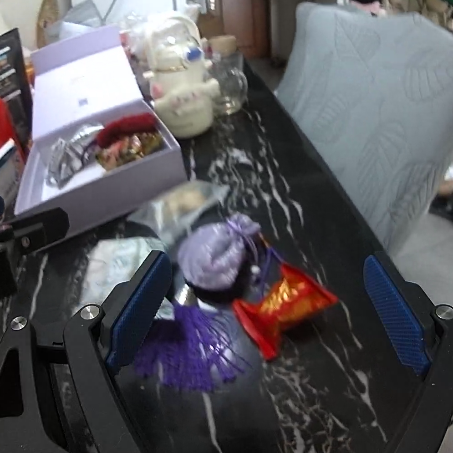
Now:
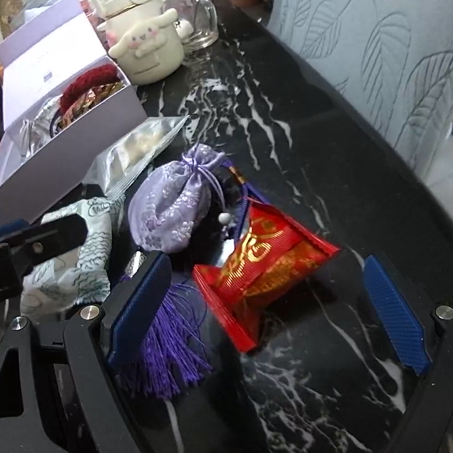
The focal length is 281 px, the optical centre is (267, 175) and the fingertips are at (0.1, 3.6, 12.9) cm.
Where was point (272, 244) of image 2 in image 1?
[297, 290]
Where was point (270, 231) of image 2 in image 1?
[296, 282]
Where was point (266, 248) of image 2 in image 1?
[294, 292]
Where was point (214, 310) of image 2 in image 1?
[249, 330]
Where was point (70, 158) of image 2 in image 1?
[114, 195]
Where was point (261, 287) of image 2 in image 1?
[290, 316]
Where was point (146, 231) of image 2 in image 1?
[200, 272]
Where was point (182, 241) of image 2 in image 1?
[228, 283]
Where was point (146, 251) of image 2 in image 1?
[195, 285]
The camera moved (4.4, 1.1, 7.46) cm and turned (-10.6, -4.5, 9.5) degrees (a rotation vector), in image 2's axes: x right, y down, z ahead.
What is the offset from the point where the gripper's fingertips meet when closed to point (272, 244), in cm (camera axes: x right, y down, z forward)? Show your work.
Same point in image 1: (297, 290)
Lens distortion: too large to triangulate
Estimated depth ≈ 11.6 cm
Right of the camera = (x - centre x) × depth / focal length = (272 - 267) × 11.6 / 281 = 0.2 cm
Down from the camera = (y - centre y) × depth / focal length = (244 - 175) × 11.6 / 281 = 2.8 cm
From the fingertips = (right, down, depth) - fingertips = (0.2, 2.8, 11.6) - (0.1, 3.6, 12.9) = (0.1, -0.8, -1.3) cm
Is that point where the fingertips would close? maybe
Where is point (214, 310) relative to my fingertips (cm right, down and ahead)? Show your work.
Same point in image 1: (249, 330)
Lens distortion: too large to triangulate
Estimated depth ≈ 12.6 cm
Right of the camera ≈ -2.7 cm
Down from the camera ≈ 6.7 cm
From the fingertips = (right, down, depth) - fingertips = (-2.7, 6.7, 12.6) - (0.1, 3.6, 12.9) = (-2.8, 3.1, -0.3) cm
Is that point where the fingertips would close? no
